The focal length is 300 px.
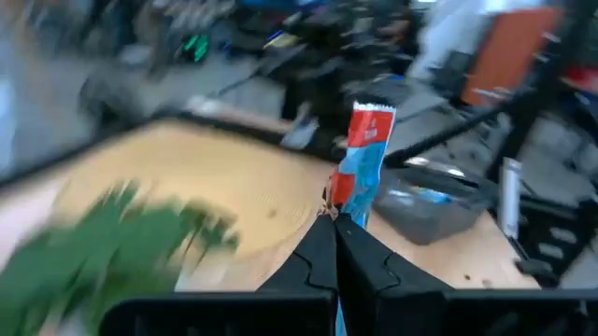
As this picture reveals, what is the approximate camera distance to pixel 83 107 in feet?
5.857

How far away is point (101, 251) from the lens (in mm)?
173

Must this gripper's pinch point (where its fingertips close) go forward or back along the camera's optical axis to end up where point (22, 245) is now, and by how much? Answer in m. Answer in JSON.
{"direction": "forward", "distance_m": 0.059}

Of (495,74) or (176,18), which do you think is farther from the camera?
(176,18)

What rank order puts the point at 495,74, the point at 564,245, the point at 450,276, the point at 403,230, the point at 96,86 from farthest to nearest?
the point at 495,74
the point at 96,86
the point at 564,245
the point at 403,230
the point at 450,276

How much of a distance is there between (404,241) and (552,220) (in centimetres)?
38.8

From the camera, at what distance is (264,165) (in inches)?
22.90

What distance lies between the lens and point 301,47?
46.3 centimetres

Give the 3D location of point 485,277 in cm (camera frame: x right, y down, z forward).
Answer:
(25.9, 15.0, 42.2)

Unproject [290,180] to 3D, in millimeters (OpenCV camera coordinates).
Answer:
(-21, 17, 553)

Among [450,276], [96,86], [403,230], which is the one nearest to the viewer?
[450,276]

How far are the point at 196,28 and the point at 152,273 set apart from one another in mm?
5076

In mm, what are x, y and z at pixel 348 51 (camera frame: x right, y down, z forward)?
(75, -189, 478)

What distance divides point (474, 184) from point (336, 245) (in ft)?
1.815

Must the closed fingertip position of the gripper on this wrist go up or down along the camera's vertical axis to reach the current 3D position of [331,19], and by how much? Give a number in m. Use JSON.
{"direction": "up", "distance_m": 0.251}

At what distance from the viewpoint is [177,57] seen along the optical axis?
14.718ft

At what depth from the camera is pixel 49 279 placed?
154 millimetres

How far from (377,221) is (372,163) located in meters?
0.404

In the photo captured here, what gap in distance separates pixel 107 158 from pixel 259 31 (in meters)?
0.829

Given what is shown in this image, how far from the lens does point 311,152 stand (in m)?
0.663

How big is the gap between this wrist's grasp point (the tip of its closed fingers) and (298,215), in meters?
0.358

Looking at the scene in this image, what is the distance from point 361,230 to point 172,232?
144mm

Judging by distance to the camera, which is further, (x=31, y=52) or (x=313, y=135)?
(x=31, y=52)

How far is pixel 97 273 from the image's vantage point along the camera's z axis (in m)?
0.164

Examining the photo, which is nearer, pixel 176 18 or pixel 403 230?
pixel 403 230

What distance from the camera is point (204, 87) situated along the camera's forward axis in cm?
391.3

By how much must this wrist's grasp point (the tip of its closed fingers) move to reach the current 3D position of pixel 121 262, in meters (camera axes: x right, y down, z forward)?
(-0.113, 0.034, 0.062)
